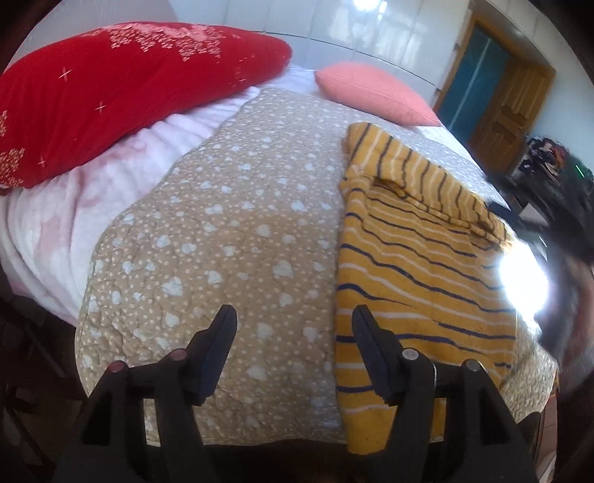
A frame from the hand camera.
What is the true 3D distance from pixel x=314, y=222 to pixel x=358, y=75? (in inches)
22.1 inches.
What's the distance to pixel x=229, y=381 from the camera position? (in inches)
6.8 inches.
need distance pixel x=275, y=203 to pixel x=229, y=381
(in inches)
7.4 inches.
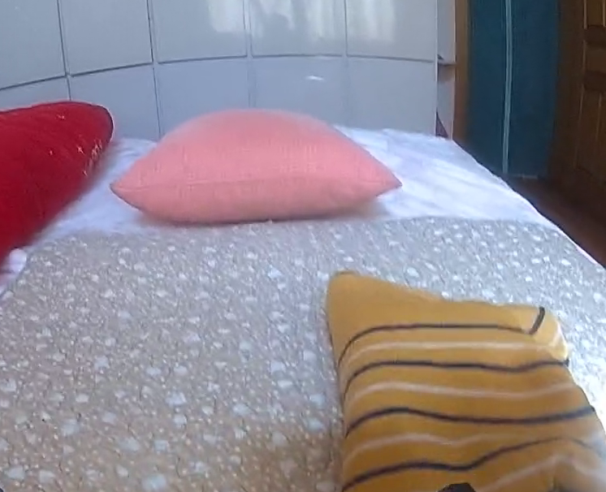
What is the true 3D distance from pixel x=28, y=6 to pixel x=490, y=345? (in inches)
93.6 inches.
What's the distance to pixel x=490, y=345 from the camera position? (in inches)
13.9 inches.
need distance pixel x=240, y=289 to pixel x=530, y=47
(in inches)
123.5 inches.
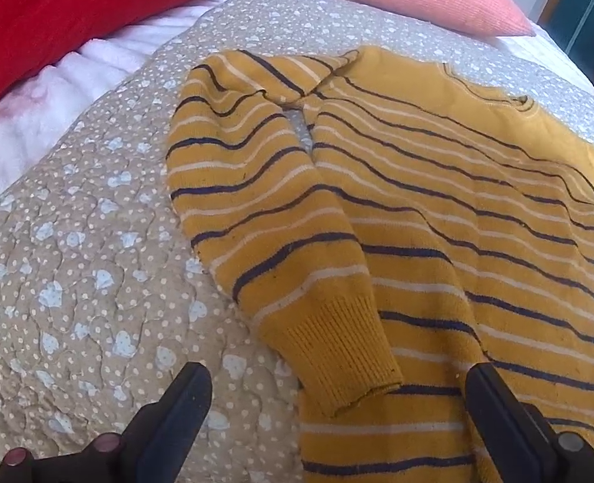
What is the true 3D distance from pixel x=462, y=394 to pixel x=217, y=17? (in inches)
20.5 inches.
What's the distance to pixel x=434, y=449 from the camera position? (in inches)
5.7 inches.
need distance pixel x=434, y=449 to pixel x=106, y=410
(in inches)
6.9 inches.
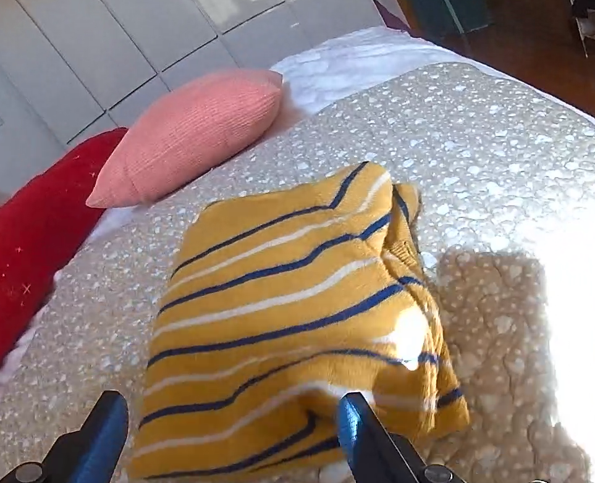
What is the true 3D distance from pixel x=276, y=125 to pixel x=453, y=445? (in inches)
24.8 inches.
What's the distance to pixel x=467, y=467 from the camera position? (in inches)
5.7 inches.
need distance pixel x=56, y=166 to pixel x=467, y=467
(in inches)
45.5 inches.
